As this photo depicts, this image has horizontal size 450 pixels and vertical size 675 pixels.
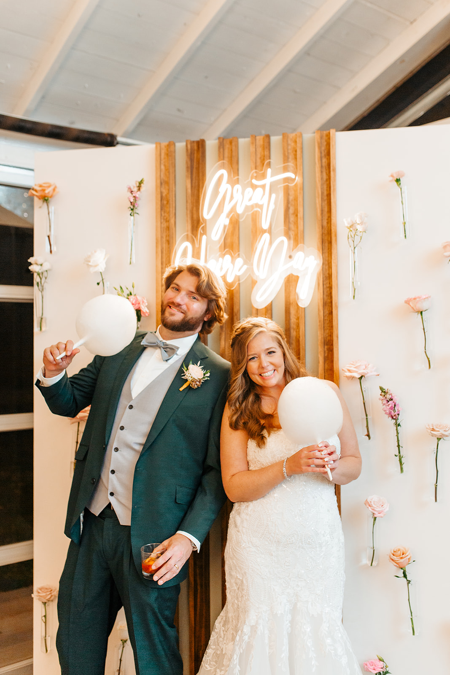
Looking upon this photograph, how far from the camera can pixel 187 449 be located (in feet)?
7.06

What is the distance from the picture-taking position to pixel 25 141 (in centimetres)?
313

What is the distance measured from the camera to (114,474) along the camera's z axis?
212 cm

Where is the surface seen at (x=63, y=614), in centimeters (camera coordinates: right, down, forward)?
(-72, 123, 216)

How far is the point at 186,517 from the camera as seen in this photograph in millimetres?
2096

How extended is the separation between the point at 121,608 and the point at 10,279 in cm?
208

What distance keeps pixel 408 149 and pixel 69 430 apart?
92.4 inches

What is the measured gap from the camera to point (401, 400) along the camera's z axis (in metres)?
2.40

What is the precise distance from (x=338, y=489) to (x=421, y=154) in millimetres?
1731

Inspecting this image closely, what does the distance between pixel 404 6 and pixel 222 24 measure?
3.48 feet

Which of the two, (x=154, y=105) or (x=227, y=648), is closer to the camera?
(x=227, y=648)

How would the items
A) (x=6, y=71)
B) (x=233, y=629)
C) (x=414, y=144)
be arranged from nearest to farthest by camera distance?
(x=233, y=629) → (x=414, y=144) → (x=6, y=71)

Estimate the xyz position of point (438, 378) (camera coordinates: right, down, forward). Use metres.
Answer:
(1.04, 0.20, 2.37)

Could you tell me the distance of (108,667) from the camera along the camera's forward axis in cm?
259

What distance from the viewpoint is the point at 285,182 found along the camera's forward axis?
2.59 meters

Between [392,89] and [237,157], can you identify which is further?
[392,89]

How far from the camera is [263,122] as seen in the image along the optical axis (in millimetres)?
3523

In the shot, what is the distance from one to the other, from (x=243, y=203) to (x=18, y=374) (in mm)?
1803

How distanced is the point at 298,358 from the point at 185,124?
1998 mm

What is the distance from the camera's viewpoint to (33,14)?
8.41 feet

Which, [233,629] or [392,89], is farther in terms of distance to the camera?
[392,89]

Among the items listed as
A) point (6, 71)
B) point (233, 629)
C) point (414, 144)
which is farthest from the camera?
point (6, 71)

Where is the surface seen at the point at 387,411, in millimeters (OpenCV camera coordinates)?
(785, 358, 2348)
